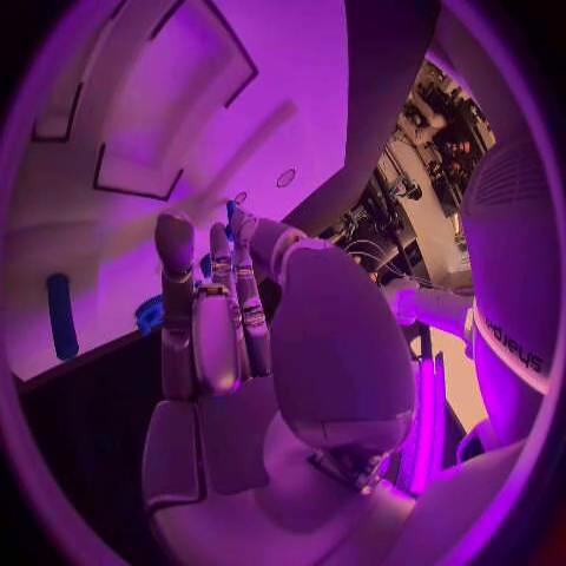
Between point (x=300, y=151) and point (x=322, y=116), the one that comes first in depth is point (x=322, y=116).
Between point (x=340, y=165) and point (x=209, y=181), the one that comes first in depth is point (x=209, y=181).
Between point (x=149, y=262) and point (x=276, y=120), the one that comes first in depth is point (x=276, y=120).
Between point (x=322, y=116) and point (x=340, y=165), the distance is 4.7 inches.
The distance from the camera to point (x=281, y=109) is 3.3 inches.
